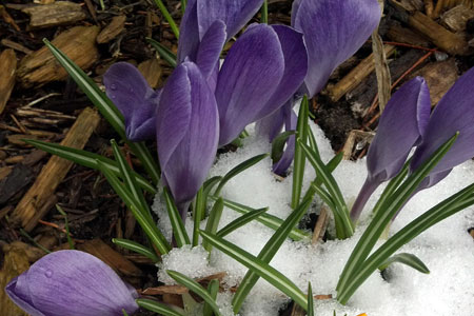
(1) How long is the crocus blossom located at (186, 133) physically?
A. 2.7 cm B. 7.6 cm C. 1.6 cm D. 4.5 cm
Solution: D
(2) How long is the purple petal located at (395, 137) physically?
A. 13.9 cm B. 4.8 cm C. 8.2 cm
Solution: B
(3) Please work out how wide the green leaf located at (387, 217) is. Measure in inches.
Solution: 0.2 in
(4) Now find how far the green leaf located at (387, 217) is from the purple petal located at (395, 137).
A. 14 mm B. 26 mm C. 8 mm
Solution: B
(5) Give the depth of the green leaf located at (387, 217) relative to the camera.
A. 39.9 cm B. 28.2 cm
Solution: B
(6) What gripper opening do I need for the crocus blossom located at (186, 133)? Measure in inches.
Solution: 0.7 in
